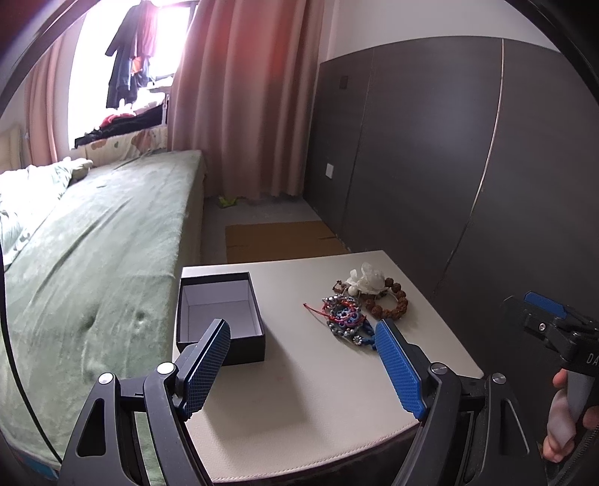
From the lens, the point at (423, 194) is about 74 cm away.
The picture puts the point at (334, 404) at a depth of 23 cm.
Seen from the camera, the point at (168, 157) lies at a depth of 115 cm.
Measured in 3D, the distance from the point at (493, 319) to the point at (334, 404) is 60 cm.
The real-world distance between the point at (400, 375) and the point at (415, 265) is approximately 86 cm.
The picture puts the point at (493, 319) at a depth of 50 cm.
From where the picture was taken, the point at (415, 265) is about 83 cm away.
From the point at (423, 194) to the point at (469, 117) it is 35 cm.
